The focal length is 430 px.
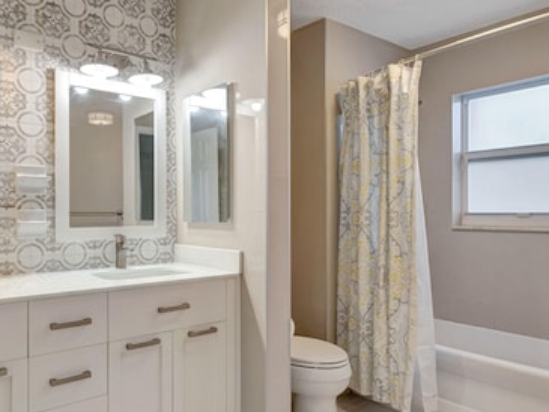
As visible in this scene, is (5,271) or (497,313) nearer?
(5,271)

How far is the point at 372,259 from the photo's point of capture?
2669mm

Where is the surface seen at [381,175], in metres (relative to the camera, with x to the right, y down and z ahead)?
(0.62, -0.18, 2.66)

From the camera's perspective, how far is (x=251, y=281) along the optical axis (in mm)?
2042

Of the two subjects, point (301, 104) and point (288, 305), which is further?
point (301, 104)

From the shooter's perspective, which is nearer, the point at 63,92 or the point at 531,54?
the point at 63,92

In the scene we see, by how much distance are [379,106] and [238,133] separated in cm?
100

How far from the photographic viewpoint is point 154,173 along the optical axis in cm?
237

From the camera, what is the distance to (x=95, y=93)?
7.05 feet

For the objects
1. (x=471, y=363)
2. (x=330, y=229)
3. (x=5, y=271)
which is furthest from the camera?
(x=330, y=229)

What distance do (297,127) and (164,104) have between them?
1049mm

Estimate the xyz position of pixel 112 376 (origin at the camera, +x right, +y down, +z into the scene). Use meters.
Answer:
(-0.65, 0.68, 1.63)

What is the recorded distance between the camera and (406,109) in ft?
8.21

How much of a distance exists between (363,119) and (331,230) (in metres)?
0.74

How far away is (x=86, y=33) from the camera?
83.7 inches

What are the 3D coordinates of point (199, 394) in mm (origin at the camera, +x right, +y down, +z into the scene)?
(-347, 853, 1912)

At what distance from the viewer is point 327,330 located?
115 inches

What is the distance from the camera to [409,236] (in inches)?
97.9

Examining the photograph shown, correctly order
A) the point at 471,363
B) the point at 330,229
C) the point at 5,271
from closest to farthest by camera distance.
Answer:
the point at 5,271
the point at 471,363
the point at 330,229

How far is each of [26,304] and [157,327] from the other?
539 millimetres

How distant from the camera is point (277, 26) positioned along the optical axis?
201cm

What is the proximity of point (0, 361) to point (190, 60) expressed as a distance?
1760 millimetres

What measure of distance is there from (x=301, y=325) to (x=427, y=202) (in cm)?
137
